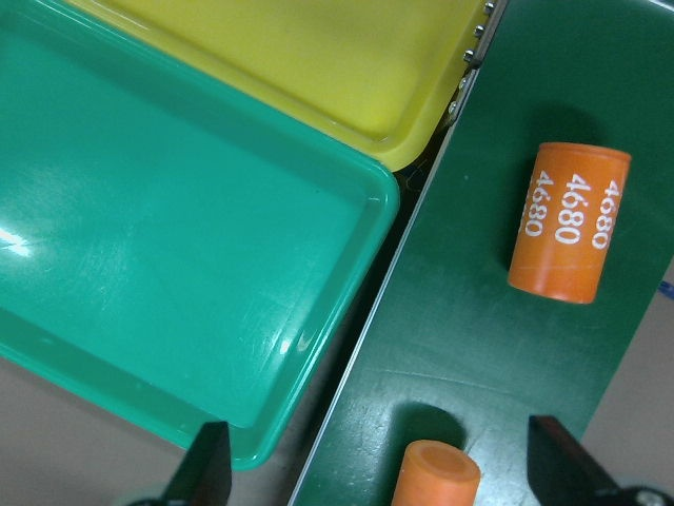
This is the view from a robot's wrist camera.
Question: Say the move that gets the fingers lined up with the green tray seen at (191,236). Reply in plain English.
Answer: In the plane perpendicular to the gripper's axis, the tool must move to align with the green tray by 0.122 meters to the left and 0.047 meters up.

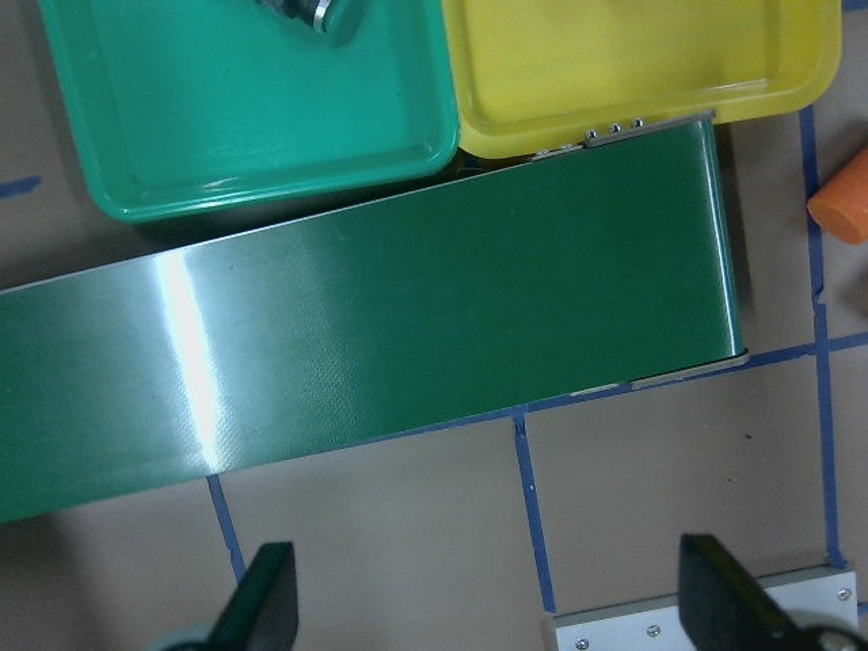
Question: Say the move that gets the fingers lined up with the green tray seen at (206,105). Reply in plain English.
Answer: In the plane perpendicular to the gripper's axis, the tool must move to align with the green tray seen at (206,105) by 0.170 meters to the left and 0.178 meters up.

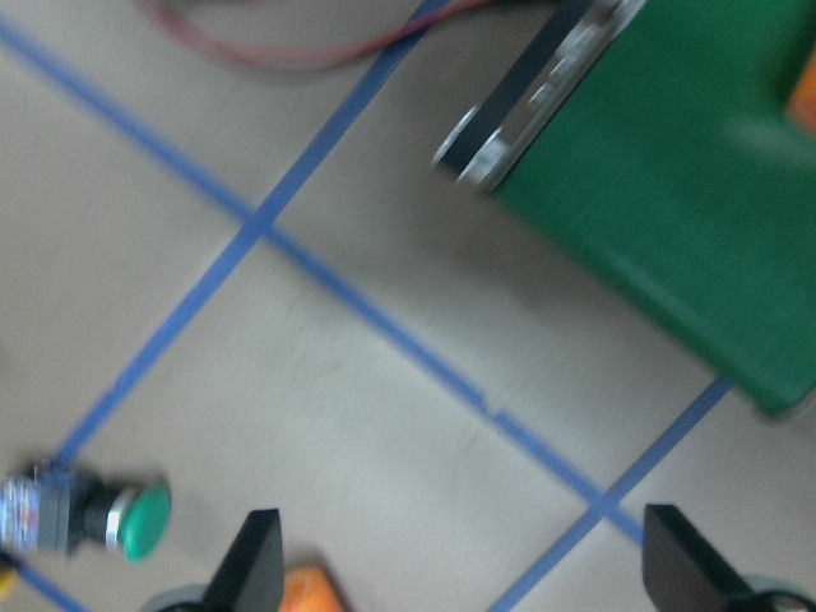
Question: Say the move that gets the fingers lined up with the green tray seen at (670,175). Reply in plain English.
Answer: In the plane perpendicular to the gripper's axis, the tool must move to align with the green tray by 0.086 meters to the right and 0.100 meters up.

